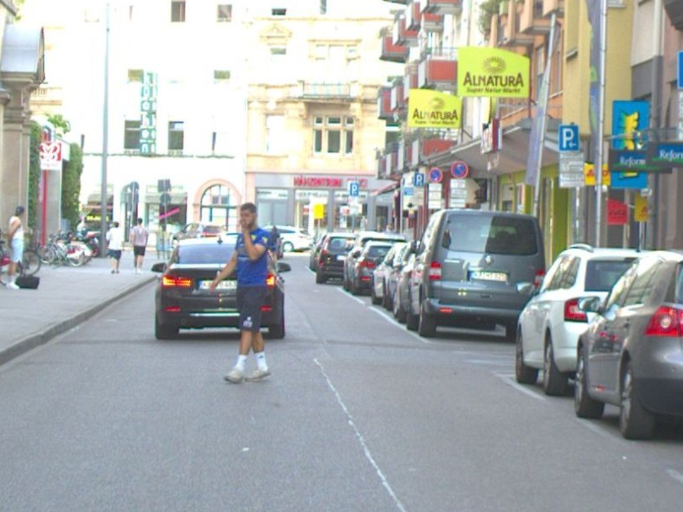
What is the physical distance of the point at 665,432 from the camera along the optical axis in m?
22.6

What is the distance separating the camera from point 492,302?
4478 cm

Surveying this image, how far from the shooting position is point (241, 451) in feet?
69.0

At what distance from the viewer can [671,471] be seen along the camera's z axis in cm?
2025
